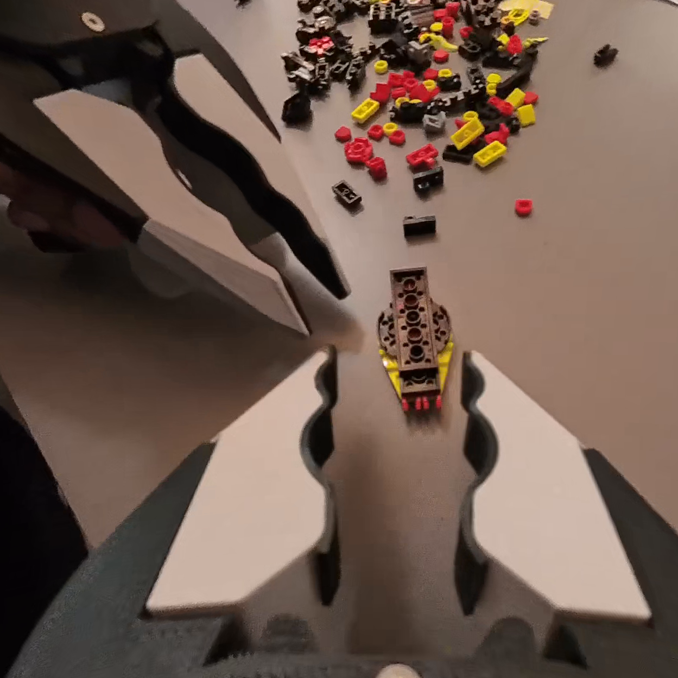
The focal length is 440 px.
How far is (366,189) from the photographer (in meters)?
0.245

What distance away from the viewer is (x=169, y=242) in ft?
0.505

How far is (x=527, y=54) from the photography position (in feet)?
0.888

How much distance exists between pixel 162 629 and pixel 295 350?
14.6 centimetres

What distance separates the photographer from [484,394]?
0.103 metres

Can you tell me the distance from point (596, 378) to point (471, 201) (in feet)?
0.366

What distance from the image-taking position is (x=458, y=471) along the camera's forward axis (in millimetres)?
159

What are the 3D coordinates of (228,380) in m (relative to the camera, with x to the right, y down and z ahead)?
(-0.046, 0.020, 0.201)

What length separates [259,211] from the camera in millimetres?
191

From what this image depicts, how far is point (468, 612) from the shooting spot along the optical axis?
12.1cm

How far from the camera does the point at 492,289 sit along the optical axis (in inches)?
7.78

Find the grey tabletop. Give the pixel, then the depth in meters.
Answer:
[670,321], 0.171 meters

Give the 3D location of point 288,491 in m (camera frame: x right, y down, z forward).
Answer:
(-0.009, 0.029, 0.080)
